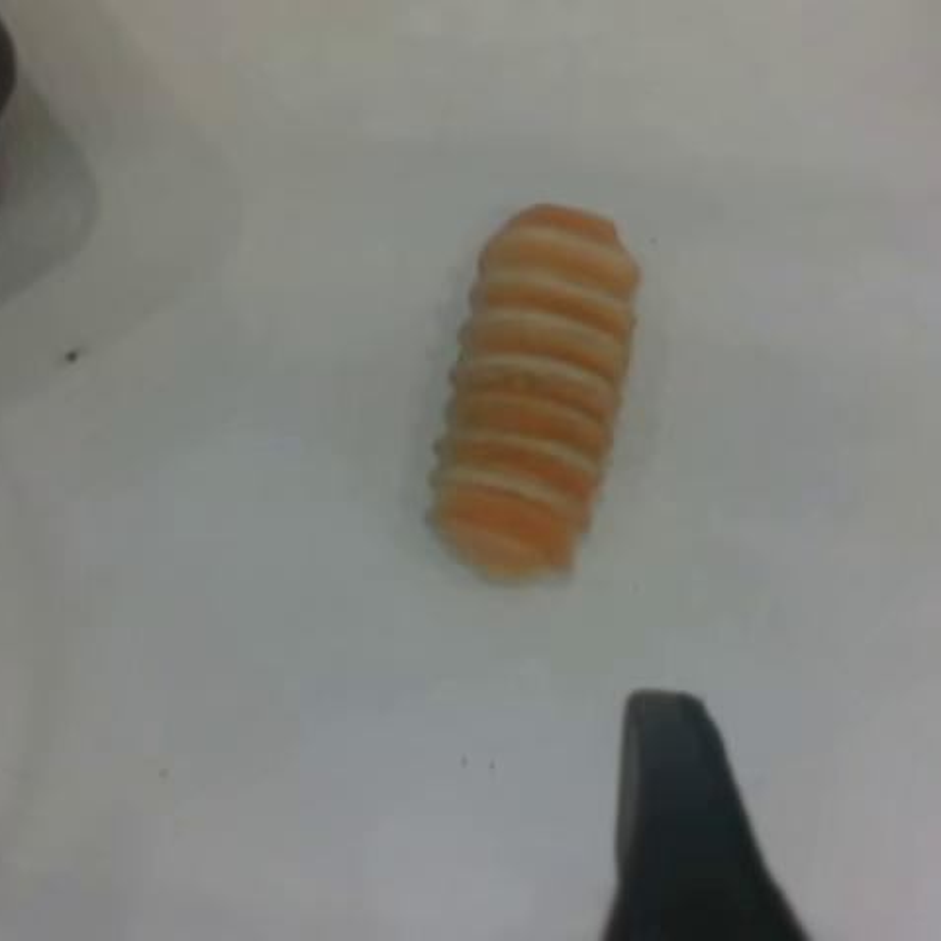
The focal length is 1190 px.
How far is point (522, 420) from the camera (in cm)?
41.9
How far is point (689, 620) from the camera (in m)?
0.43
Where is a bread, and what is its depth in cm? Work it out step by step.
Pixel: (540, 387)
Endpoints: (452, 376), (617, 410)
Apparent size = sqrt((617 - 452)^2 + (410 - 376)^2) = 168 px
Actual size ≈ 6.2 cm
Distance from the camera = focal length * actual size / apparent size = 1190 * 6.2 / 168 = 43.9 cm
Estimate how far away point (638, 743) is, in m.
0.12
